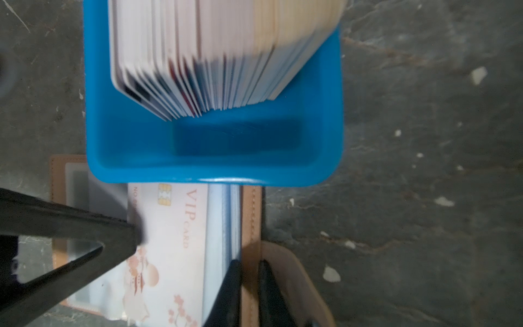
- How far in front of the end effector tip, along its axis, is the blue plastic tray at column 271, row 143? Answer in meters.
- Roughly 0.026 meters.
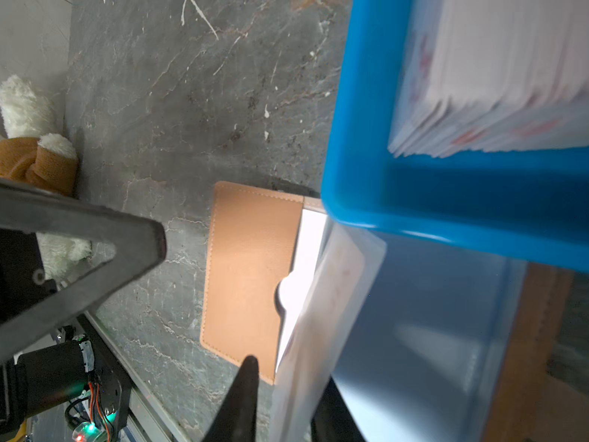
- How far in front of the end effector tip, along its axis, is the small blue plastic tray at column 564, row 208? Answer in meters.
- Roughly 0.014 meters.
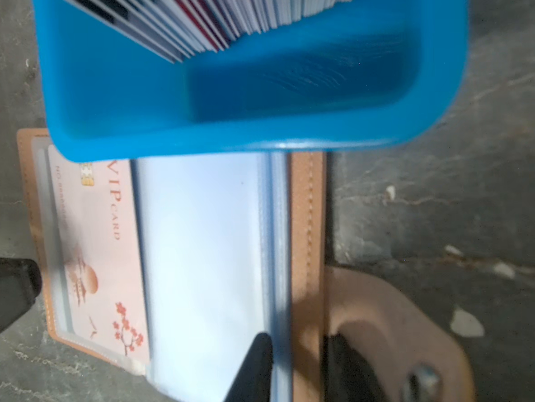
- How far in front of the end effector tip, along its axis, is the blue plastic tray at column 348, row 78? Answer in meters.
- Roughly 0.025 meters.
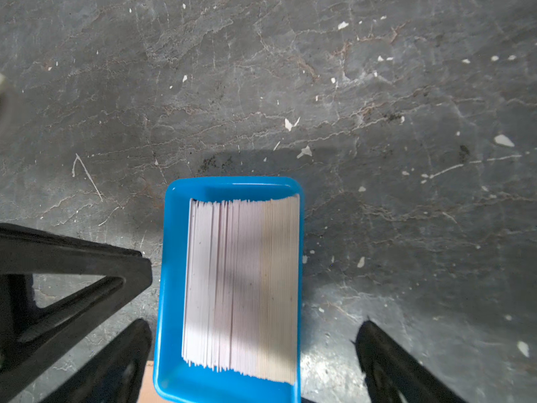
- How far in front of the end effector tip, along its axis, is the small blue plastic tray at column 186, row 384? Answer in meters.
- Roughly 0.014 meters.
